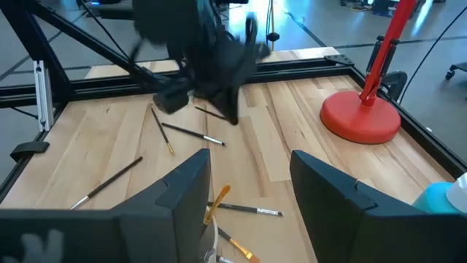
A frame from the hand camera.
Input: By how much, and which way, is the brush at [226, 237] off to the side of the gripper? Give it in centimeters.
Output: left: 1.7 centimetres
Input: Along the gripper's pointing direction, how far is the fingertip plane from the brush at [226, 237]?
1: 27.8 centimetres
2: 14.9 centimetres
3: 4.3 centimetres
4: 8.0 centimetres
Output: 2
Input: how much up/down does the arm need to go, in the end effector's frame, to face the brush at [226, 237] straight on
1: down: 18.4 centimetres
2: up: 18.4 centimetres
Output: 1
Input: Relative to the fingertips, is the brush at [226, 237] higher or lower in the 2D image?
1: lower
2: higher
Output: 1
